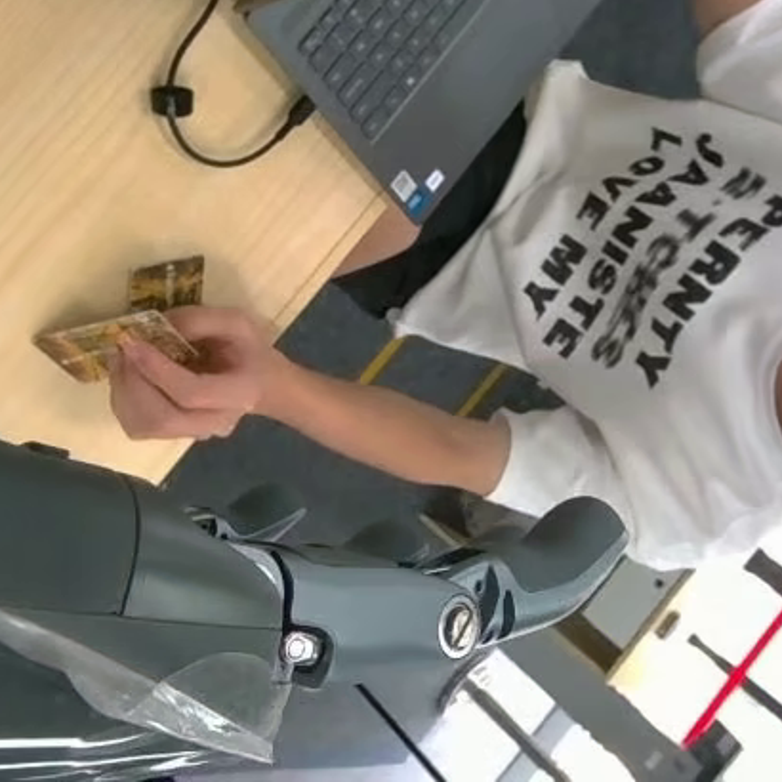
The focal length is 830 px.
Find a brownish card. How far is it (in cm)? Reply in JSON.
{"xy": [164, 285], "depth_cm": 52.8}
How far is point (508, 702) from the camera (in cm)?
371.9
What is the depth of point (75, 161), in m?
0.45
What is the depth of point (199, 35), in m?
0.46
